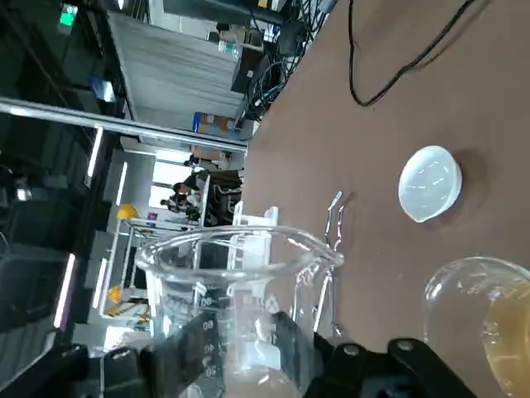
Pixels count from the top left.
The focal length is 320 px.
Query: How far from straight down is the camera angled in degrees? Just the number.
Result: 76
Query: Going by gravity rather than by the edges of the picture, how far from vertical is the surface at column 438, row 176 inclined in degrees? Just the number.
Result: 81
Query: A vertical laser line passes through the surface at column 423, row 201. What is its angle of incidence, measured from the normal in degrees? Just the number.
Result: 14
